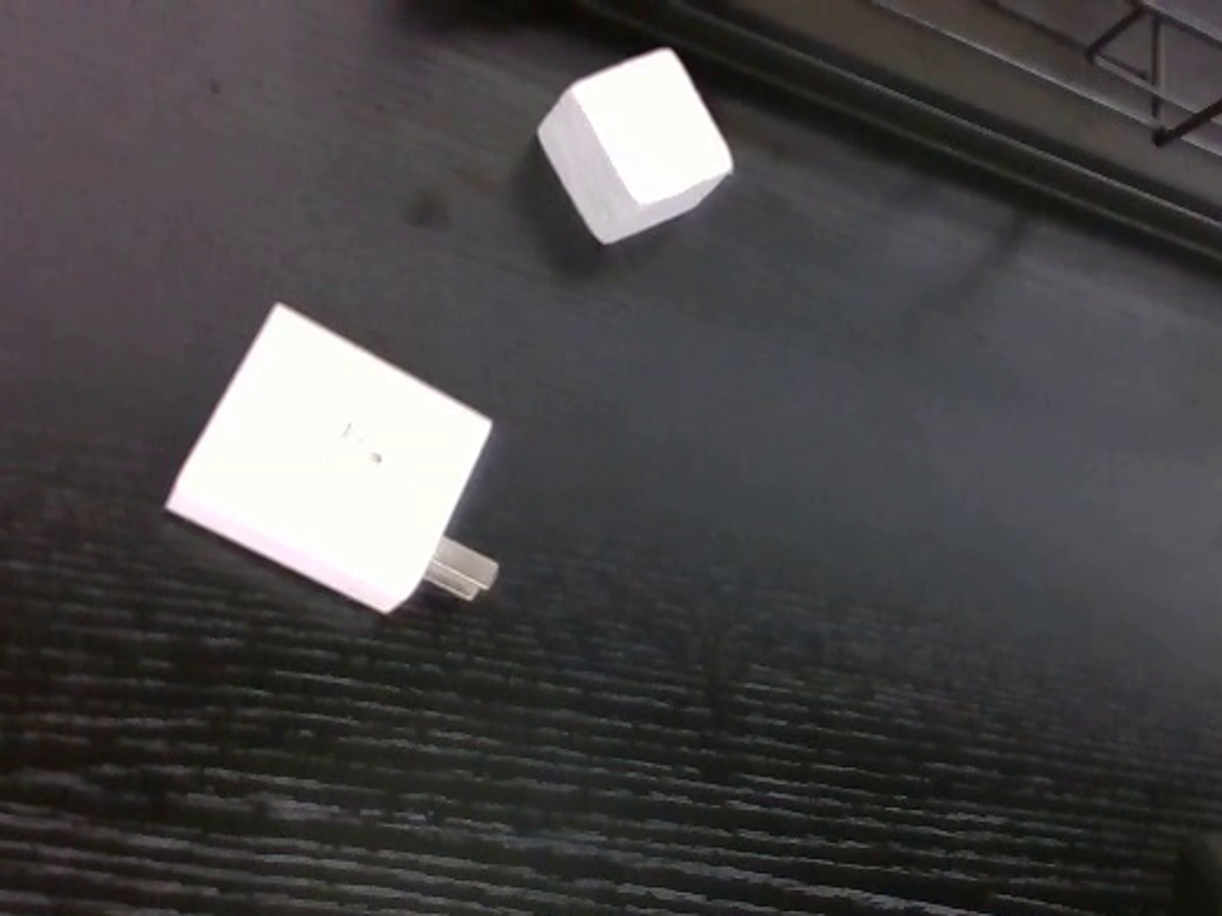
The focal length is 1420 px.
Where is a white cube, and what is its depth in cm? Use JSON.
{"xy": [632, 144], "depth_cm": 37.4}
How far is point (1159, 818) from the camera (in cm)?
43.8
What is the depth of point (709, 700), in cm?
37.5
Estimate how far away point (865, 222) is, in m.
0.442
